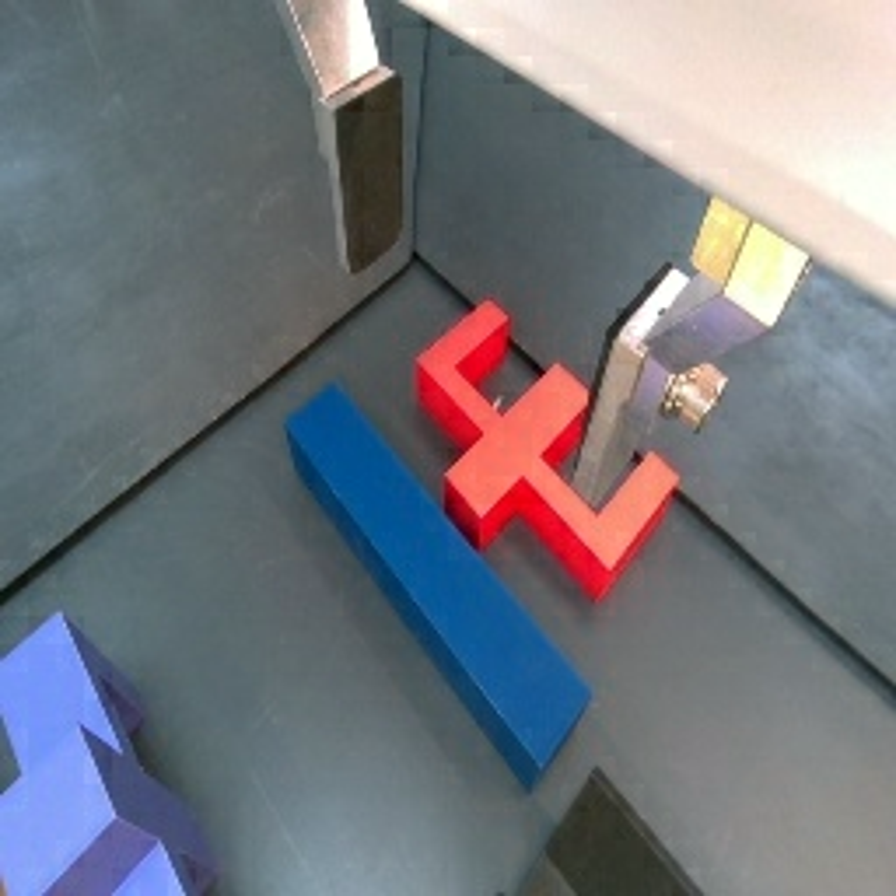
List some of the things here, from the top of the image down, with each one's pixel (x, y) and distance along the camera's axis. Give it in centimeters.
- red block: [509, 463], 31.8 cm
- blue rectangular block: [498, 663], 25.7 cm
- purple block: [54, 680], 22.1 cm
- purple block: [89, 820], 16.8 cm

